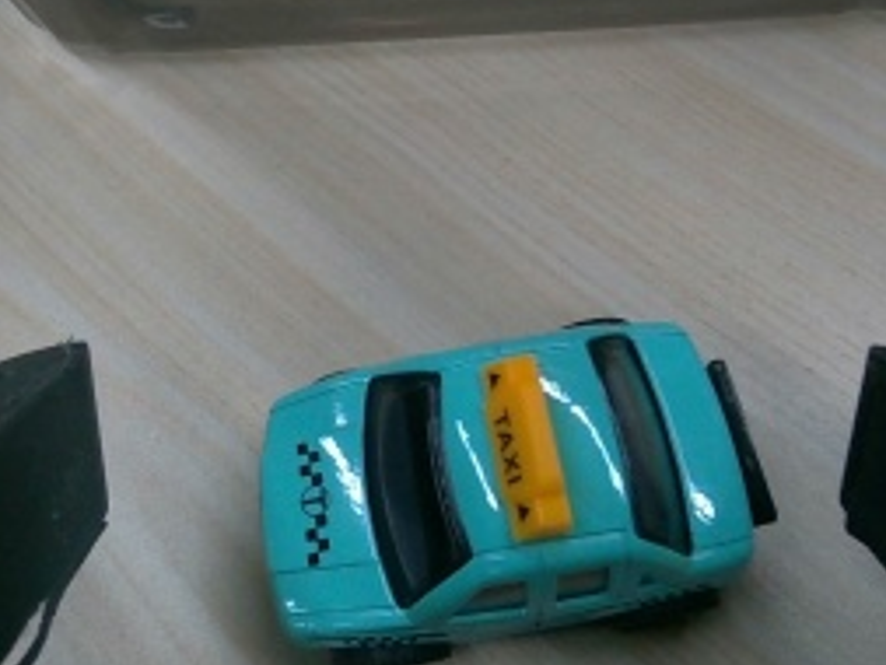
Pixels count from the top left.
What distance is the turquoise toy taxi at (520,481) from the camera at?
The depth is 3.7in.
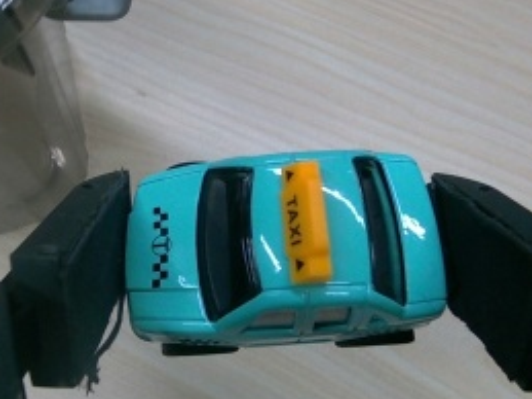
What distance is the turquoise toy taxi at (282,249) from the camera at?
The depth is 2.9in.
